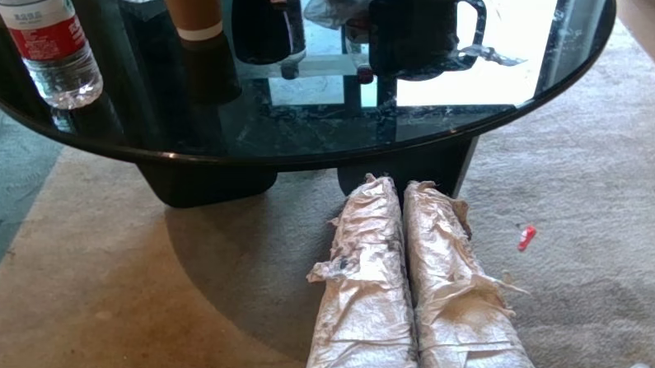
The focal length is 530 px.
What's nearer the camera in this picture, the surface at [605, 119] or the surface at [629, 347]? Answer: The surface at [629, 347] is nearer.
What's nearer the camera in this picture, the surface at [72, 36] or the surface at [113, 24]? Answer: The surface at [72, 36] is nearer.
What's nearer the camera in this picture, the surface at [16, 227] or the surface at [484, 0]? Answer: The surface at [484, 0] is nearer.
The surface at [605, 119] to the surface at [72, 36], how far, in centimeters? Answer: About 118.7 cm.
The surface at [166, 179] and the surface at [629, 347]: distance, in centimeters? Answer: Just about 89.5 cm.
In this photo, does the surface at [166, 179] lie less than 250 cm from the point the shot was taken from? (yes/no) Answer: Yes.
